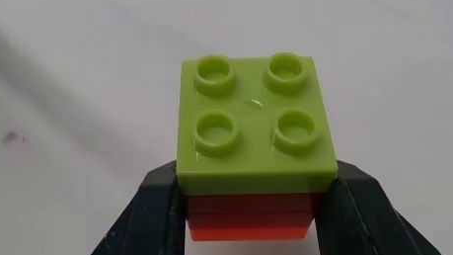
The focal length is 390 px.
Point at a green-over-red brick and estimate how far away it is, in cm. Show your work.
Pixel: (258, 127)
Edge pixels: (178, 150), (332, 143)
Span in pixels = √((332 - 178)² + (150 - 143)²) = 154 px
Physical span ≈ 3.2 cm
Distance from the camera = focal length · physical span / span in pixels = 390 · 3.2 / 154 = 8.1 cm
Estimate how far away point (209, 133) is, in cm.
8.3
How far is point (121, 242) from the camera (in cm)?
6.6
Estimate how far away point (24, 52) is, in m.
0.195
